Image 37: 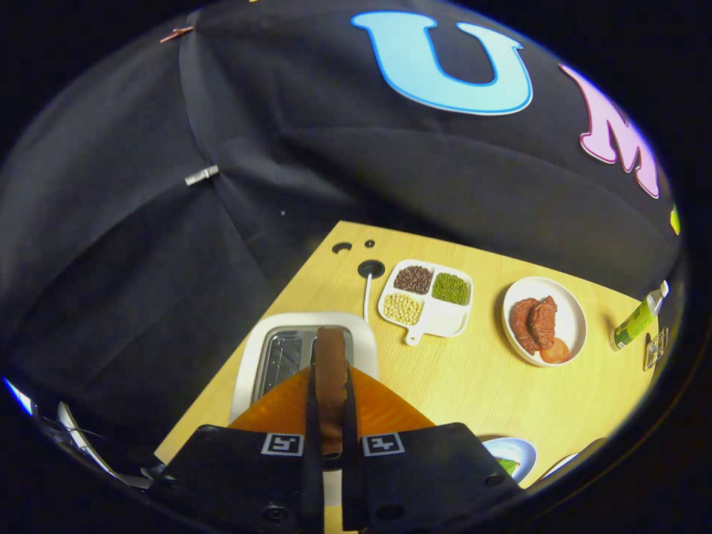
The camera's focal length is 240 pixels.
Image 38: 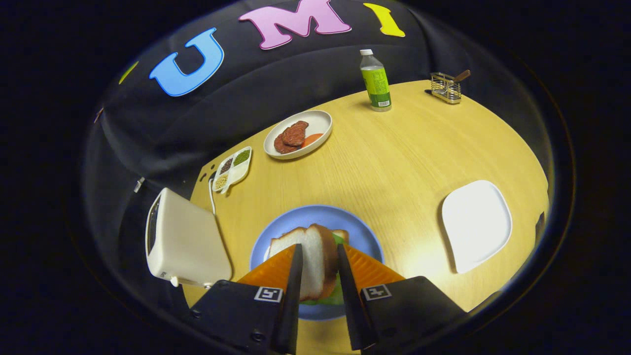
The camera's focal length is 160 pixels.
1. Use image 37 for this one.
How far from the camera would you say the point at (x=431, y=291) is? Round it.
About 43 cm.
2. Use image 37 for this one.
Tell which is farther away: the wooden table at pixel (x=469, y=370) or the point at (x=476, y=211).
The point at (x=476, y=211), I'd say.
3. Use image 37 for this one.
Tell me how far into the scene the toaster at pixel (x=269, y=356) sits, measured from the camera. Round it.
Approximately 20 cm.
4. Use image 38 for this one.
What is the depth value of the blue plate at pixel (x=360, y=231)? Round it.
I'd estimate 21 cm.
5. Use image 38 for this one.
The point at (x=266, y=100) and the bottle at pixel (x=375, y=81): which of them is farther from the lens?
That would be the point at (x=266, y=100).
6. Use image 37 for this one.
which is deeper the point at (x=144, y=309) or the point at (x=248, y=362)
The point at (x=144, y=309), it's more distant.
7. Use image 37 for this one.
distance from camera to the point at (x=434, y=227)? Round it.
Approximately 57 cm.
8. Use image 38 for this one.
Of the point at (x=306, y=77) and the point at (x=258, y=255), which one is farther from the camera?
The point at (x=306, y=77) is farther.
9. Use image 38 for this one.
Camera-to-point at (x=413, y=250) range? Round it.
18 cm or so.
